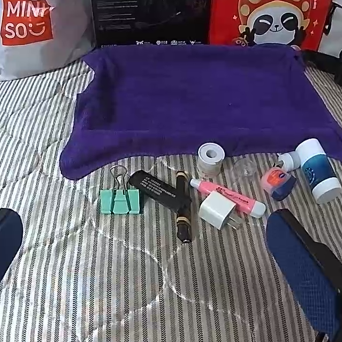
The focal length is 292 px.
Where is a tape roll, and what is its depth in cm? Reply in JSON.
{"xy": [210, 158], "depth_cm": 31.5}
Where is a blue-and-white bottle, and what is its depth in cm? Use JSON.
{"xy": [318, 170], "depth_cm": 29.2}
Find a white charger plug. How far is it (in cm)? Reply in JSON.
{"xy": [218, 210], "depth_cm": 27.1}
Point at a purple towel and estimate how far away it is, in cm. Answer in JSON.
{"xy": [207, 106], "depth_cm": 41.5}
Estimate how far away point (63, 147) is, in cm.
37.5
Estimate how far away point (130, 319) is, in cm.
21.9
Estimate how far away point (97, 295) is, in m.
0.235
